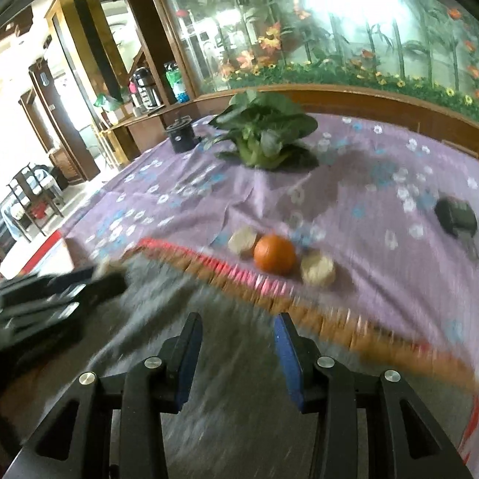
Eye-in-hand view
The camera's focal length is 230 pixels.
Ignore everything else; how wide is the orange? ~1.4 inches
Along the viewing direction, how far away is the beige chunk near column 317, row 268? ~6.6 inches
